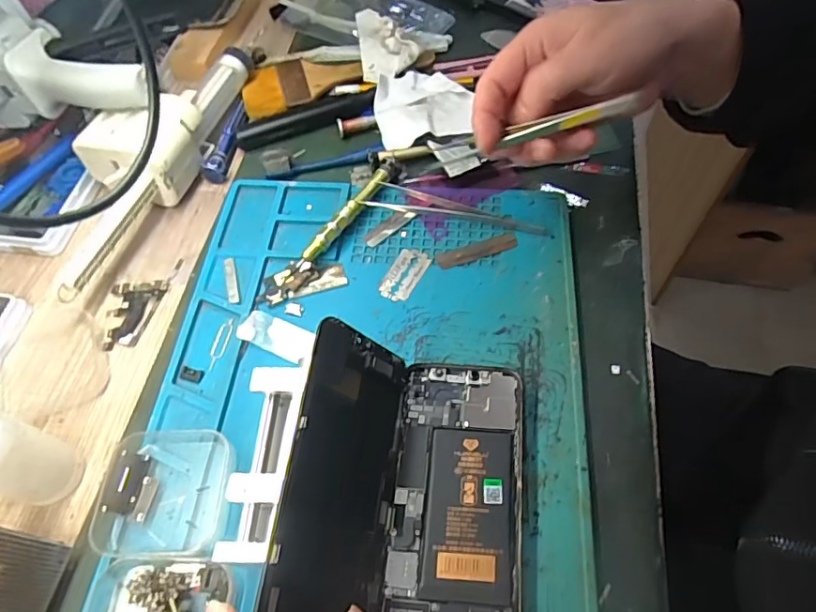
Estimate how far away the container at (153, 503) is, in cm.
27.3
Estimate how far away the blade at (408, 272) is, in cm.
34.7
